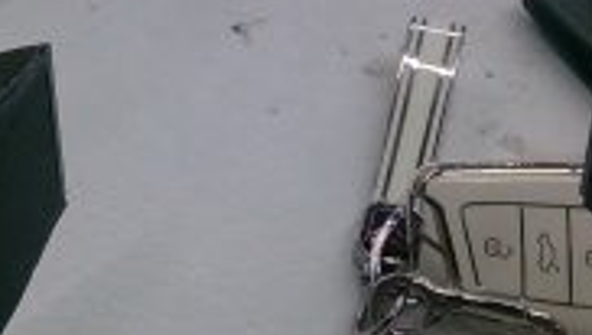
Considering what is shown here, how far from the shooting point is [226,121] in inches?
8.60

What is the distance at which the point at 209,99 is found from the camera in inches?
8.84

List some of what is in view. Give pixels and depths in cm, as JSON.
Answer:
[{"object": "key fob", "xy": [528, 265], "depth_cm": 16.5}]

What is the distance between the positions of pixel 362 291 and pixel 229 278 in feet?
0.11

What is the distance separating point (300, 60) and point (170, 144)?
0.06m

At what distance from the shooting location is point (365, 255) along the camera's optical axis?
0.18m

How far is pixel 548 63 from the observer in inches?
9.49

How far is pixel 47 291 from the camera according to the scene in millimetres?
177

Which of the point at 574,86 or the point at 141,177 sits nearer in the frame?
the point at 141,177

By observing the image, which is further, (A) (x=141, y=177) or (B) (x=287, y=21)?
(B) (x=287, y=21)

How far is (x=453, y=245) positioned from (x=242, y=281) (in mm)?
53

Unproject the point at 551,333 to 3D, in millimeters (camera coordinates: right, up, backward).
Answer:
(56, -36, -164)

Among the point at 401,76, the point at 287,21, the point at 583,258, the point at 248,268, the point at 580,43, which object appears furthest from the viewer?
the point at 287,21

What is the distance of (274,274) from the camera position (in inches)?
7.21

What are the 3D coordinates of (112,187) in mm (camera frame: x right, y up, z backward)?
(-52, -5, -199)

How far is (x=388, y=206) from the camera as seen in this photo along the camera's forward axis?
18.7 cm

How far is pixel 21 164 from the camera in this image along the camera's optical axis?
0.09 m
